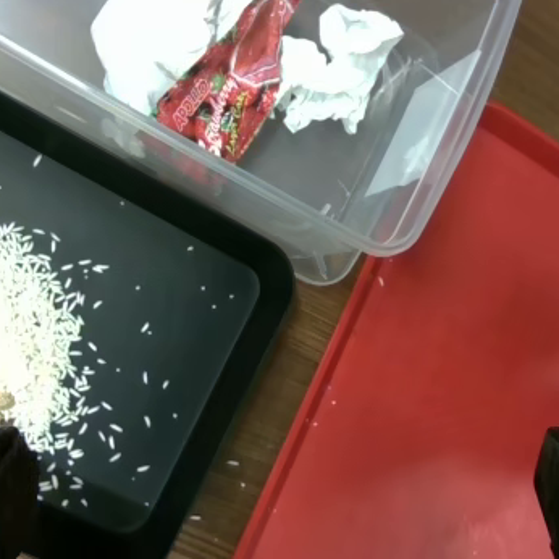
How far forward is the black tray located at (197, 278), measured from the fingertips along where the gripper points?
20.4cm
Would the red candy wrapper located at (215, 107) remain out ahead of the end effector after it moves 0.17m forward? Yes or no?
yes
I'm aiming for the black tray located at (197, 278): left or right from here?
left
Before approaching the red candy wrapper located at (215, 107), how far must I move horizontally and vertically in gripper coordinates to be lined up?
left 4.1cm and up 2.4cm
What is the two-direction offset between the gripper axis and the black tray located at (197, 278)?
left 5.2cm and down 6.8cm
